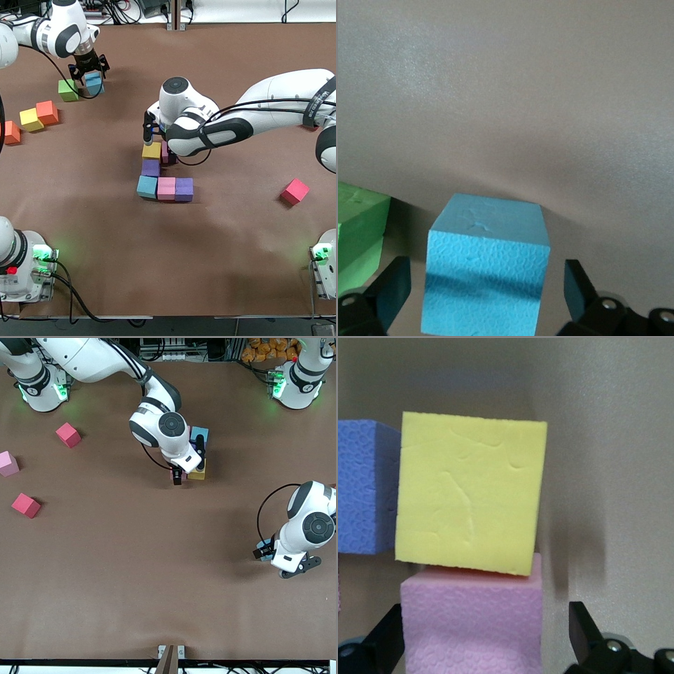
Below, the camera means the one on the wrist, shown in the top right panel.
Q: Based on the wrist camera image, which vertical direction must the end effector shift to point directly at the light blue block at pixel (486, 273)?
Up.
